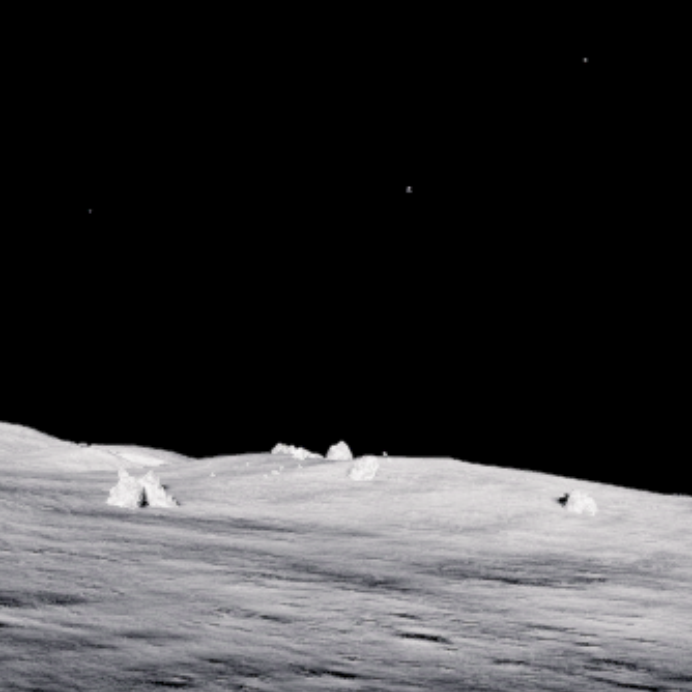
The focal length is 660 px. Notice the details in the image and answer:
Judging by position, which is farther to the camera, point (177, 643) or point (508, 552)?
point (508, 552)

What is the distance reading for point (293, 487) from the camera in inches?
2827

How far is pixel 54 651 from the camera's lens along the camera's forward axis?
13.5 m

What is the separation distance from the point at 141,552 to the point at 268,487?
4156cm

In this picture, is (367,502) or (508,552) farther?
(367,502)

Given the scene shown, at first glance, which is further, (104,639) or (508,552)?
(508,552)

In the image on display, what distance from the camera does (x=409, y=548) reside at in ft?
147

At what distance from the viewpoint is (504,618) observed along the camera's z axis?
75.1ft

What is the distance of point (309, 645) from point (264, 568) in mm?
13548

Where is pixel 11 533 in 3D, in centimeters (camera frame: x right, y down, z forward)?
(-1683, 987, 3278)

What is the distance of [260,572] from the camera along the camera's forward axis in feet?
91.6

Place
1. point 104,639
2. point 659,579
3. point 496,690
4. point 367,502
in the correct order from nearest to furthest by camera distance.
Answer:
point 496,690 → point 104,639 → point 659,579 → point 367,502

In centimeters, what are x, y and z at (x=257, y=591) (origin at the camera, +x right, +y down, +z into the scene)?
(-323, 931, 2348)

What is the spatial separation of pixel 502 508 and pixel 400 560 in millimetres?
30675

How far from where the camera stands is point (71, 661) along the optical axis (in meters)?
12.8

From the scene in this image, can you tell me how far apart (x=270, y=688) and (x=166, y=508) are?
47073 millimetres

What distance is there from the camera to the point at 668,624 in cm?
2499

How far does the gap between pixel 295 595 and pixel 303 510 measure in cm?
3812

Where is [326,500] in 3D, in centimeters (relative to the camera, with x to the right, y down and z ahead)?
(-196, 1650, 6576)

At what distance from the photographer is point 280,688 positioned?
40.5ft

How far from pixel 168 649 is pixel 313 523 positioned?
135 feet

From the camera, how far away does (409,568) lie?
34.2 m

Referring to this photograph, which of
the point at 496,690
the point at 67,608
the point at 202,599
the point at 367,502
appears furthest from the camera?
the point at 367,502
